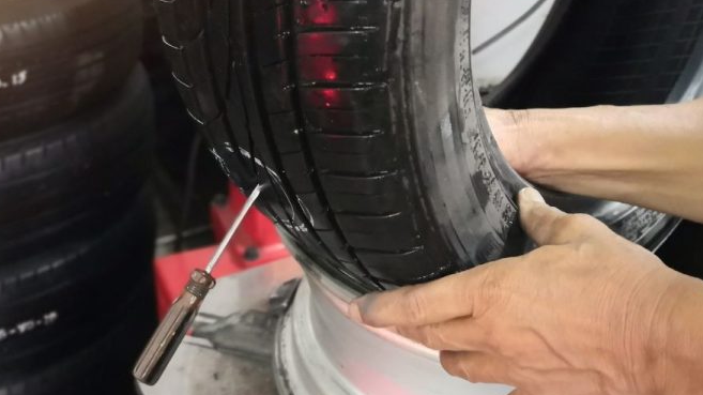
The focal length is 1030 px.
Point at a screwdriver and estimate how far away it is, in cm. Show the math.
Pixel: (185, 308)
Opposite edges: (139, 381), (262, 183)
Size in the image = sqrt((262 - 139)^2 + (381 - 183)^2) = 233 px
True size: about 16.0 cm
Distance from the camera = focal length * true size / size in the image = 1030 * 16.0 / 233 = 70.7 cm
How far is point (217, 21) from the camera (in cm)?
65.4
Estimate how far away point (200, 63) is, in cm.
68.1
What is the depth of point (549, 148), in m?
0.891
